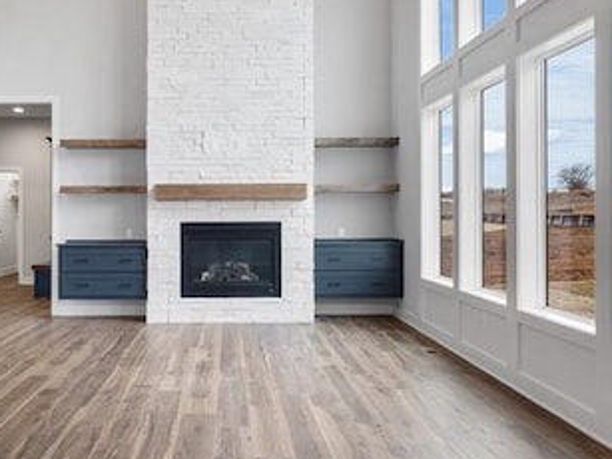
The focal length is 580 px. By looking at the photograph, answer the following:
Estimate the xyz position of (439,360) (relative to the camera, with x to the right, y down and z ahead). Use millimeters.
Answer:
(1023, 1024, 4827)

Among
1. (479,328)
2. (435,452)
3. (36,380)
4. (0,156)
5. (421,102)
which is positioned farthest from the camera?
(0,156)

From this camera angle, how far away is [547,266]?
3.99m

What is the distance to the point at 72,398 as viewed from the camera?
11.6ft

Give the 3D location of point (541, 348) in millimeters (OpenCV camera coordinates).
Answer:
(1378, 702, 3734)

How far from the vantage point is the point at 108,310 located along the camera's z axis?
21.3ft

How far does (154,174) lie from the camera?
6.26 meters

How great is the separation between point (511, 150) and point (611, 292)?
130 centimetres

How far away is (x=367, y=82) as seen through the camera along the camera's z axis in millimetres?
7028

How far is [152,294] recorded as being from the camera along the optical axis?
20.5 ft

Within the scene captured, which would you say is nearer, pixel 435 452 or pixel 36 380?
pixel 435 452

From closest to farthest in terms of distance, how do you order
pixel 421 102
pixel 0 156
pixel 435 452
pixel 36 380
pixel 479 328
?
pixel 435 452
pixel 36 380
pixel 479 328
pixel 421 102
pixel 0 156

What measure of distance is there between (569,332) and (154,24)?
5.05 m

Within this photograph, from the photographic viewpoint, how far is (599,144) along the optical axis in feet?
10.5

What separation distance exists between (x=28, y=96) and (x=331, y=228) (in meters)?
3.90

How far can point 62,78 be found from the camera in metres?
6.53

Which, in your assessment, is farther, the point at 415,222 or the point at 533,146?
the point at 415,222

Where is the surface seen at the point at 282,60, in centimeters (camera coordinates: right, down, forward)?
(-29, -188, 642)

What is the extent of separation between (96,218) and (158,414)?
385cm

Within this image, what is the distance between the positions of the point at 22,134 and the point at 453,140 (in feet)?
24.5

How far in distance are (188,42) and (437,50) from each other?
2629 mm

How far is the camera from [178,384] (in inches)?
156

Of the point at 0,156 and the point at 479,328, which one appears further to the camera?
the point at 0,156
